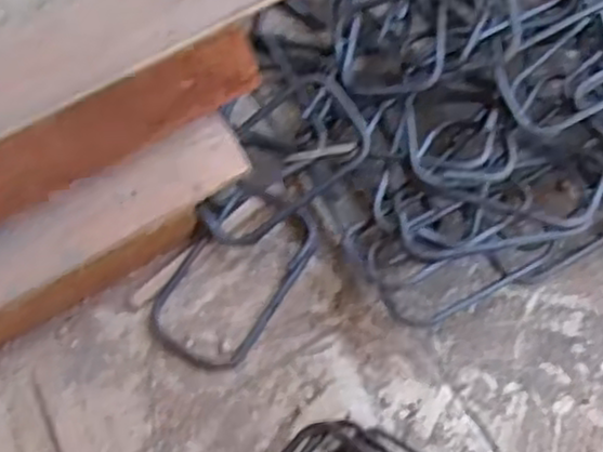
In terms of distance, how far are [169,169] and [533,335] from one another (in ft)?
1.001

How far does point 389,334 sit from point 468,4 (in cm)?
29.2

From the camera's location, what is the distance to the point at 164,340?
614mm

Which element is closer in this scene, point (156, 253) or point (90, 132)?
point (90, 132)

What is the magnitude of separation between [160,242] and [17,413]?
6.73 inches

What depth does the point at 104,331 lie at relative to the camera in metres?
0.628

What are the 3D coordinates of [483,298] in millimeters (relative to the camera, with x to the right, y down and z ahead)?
(144, 58, 600)

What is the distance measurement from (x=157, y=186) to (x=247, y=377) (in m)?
0.160

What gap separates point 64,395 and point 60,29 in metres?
0.305

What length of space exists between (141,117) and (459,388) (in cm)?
30.8

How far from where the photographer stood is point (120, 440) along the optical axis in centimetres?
59.4

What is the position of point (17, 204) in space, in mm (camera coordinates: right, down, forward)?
(-198, -14, 572)

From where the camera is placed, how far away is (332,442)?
1.871 ft

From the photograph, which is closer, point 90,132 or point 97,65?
point 90,132

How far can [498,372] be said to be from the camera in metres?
0.579

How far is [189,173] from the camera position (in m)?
0.595

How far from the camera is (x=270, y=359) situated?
604 millimetres

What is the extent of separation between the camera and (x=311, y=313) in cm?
61.3

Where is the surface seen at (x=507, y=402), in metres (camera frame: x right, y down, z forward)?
(0.156, 0.134, 0.569)

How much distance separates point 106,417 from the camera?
600mm
